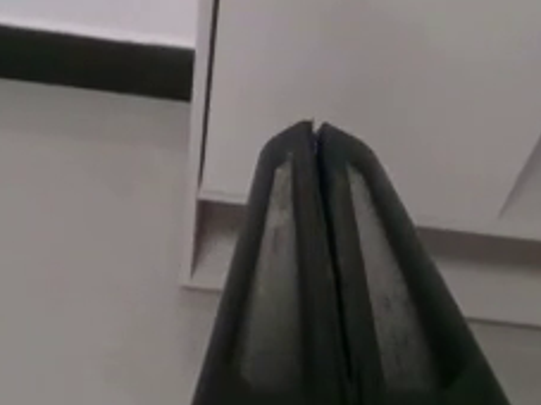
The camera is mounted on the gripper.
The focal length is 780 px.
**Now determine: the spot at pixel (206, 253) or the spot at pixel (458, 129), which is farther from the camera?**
spot at pixel (206, 253)

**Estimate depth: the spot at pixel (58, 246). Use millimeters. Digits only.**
609

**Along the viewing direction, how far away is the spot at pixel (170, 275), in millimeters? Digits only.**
608

